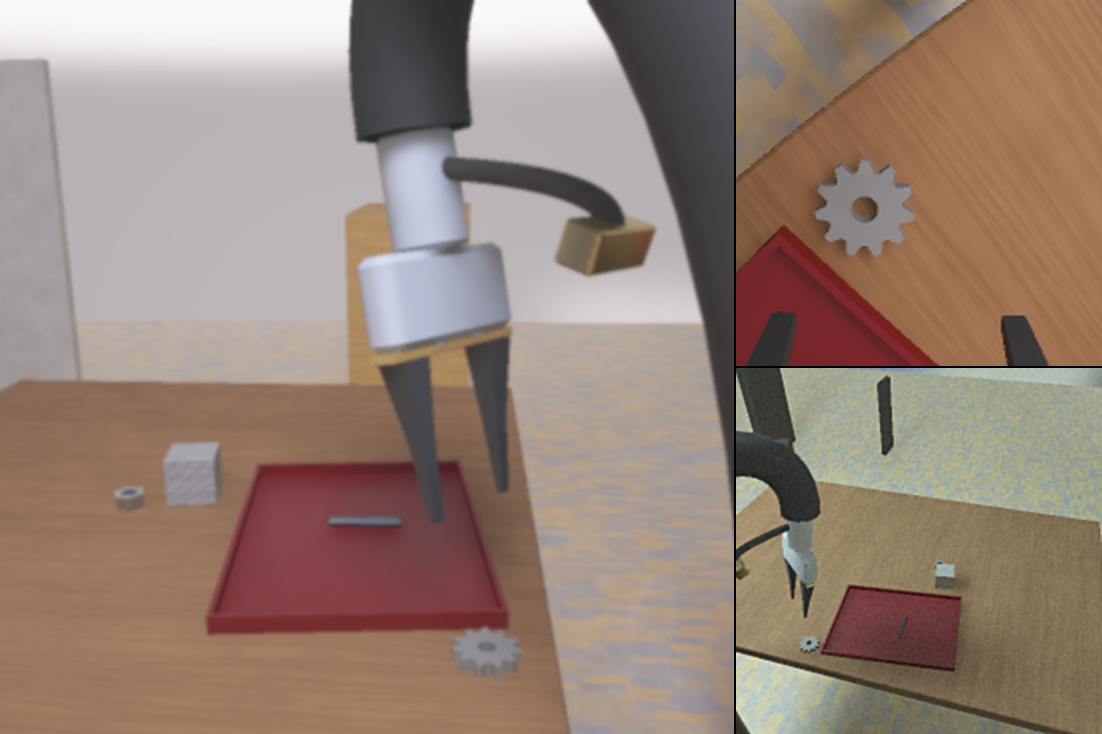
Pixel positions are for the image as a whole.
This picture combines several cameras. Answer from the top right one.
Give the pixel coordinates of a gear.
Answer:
(869, 188)

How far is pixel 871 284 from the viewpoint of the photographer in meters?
0.283

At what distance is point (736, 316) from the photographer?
28.1cm

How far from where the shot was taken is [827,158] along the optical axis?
268 millimetres

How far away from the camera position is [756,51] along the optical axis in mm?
950

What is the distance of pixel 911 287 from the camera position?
284 millimetres

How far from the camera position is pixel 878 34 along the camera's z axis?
953 millimetres
